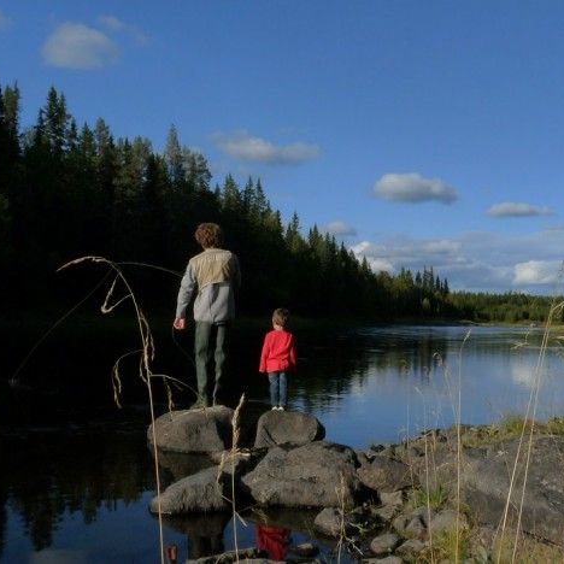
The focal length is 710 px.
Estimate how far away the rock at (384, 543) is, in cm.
603.5
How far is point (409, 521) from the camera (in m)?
6.473
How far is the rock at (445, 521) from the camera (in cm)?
625.6
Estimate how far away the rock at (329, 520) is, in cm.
671.9
